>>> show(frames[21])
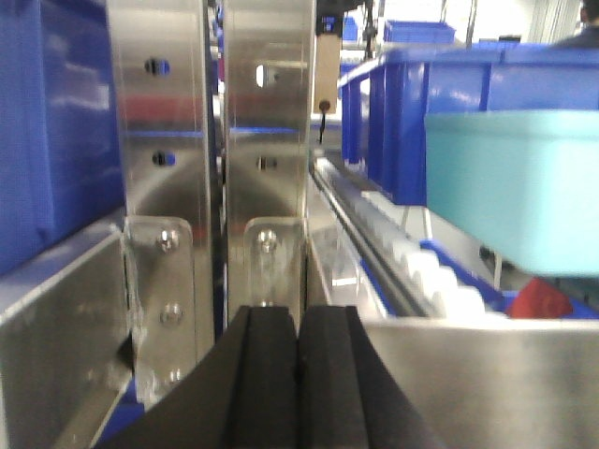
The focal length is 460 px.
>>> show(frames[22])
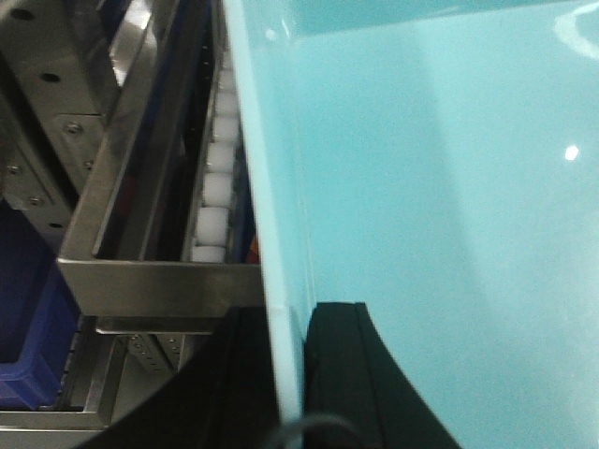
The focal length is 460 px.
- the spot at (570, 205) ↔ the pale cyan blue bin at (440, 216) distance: 2.0 in
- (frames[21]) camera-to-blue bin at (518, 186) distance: 12.8 in
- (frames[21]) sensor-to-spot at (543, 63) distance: 19.0 in
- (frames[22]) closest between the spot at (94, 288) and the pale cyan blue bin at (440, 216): the pale cyan blue bin at (440, 216)
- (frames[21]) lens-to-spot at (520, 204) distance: 12.8 in
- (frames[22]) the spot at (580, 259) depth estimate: 7.2 in
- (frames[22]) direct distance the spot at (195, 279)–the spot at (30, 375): 16.2 in
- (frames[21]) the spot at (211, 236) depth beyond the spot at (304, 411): 7.6 in
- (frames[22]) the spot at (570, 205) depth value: 7.5 in
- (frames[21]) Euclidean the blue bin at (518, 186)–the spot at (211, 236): 8.5 in
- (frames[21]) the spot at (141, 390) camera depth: 13.7 in
